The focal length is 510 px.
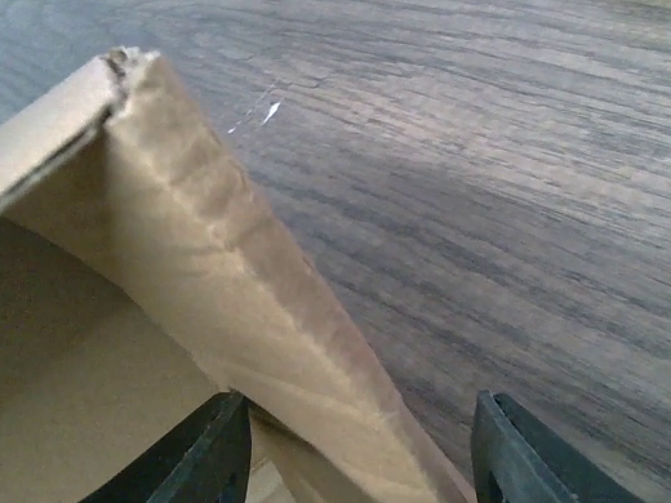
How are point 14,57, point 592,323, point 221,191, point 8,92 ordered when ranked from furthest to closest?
point 14,57
point 8,92
point 592,323
point 221,191

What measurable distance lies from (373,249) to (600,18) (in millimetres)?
117

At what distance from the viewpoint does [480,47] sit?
7.21 inches

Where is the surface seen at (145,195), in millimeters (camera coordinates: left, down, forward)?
(23, -7, 62)

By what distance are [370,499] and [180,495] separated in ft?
0.120

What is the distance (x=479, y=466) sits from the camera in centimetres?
8.8

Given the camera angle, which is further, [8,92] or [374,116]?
[8,92]

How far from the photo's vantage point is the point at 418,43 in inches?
7.68

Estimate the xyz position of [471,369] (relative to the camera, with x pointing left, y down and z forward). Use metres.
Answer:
(-0.034, 0.029, 0.124)

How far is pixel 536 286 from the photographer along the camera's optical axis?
0.425 feet

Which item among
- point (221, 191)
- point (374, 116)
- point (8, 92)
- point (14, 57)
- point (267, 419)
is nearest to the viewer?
point (221, 191)

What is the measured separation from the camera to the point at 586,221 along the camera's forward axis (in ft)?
0.441

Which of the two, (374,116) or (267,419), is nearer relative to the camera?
(267,419)

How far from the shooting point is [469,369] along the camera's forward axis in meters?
0.124

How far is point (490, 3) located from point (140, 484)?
0.201 meters

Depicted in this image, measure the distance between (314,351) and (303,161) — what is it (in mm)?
122

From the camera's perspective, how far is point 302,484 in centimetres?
11.0

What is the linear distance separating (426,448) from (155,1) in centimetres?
29.6

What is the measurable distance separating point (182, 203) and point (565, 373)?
0.098 m

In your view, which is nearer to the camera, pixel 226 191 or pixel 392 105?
pixel 226 191

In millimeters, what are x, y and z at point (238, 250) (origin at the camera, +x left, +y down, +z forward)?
(12, 0, 63)

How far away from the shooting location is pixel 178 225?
0.064 m

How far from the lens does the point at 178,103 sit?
0.060 meters
